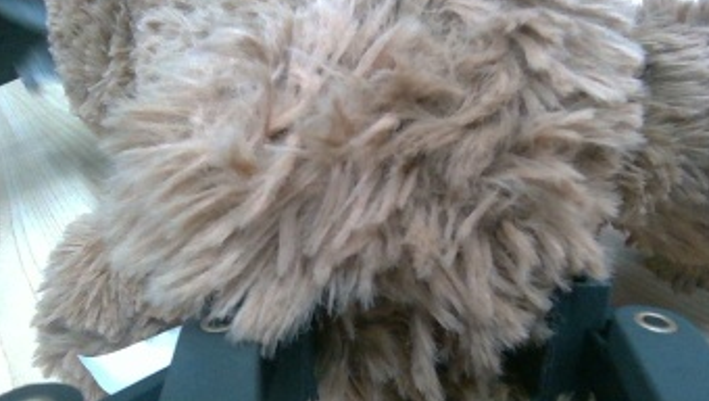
Is there a teddy bear in this image? Yes
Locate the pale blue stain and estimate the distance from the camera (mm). Not found
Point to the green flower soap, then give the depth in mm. No green flower soap in this image
